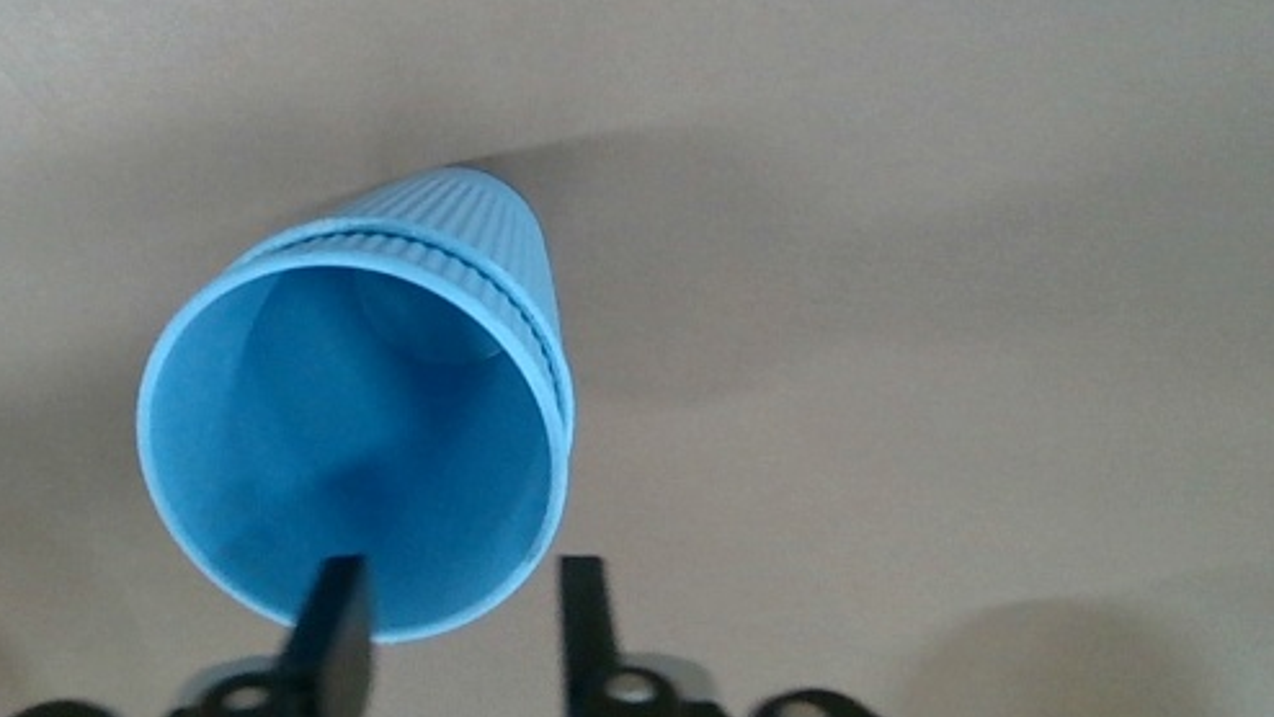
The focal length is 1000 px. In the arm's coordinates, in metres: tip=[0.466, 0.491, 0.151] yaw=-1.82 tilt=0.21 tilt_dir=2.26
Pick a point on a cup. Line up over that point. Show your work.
Cup: pixel (362, 390)
Where the gripper would land: (476, 558)
Error right in the image ~ -0.043 m
Error up in the image ~ -0.004 m
Image right, in the arm's axes = (cos(yaw), sin(yaw)) = (cos(-1.82), sin(-1.82)) = (-0.247, -0.969)
Image up, in the arm's axes = (-sin(yaw), cos(yaw)) = (0.969, -0.247)
Move = error right * image right + error up * image up = -0.043 * (-0.247, -0.969) + (-0.004) * (0.969, -0.247) = (0.007, 0.043) m
New position = tip + move = (0.466, 0.491) + (0.007, 0.043) = (0.473, 0.534) m
Length of the move = sqrt(0.007**2 + 0.043**2) = 0.044 m
Lined up already (within 0.02 m)? 0.044 >= 0.02, so no
